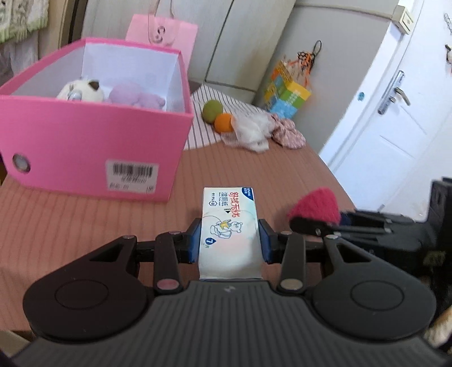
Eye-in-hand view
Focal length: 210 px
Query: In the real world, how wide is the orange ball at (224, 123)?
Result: 1.3 in
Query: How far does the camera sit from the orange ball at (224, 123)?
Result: 13.9 in
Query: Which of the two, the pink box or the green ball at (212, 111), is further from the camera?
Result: the green ball
